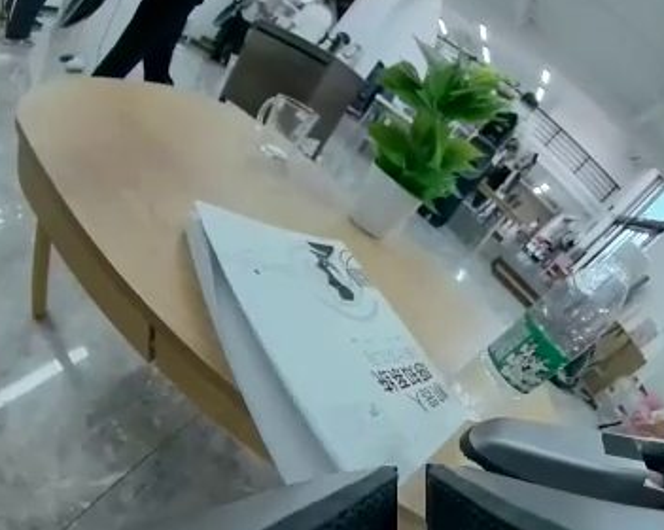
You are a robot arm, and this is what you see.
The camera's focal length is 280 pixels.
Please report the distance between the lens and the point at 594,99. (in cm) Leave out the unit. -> 258.5
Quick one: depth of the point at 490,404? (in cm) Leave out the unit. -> 22.3
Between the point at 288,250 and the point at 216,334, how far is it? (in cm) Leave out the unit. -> 12.2
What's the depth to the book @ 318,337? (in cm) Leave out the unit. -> 21.4
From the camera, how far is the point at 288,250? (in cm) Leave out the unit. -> 29.1
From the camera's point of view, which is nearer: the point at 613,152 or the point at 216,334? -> point at 216,334
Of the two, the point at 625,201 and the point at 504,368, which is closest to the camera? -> point at 504,368
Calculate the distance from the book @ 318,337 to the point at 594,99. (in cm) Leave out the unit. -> 467.6
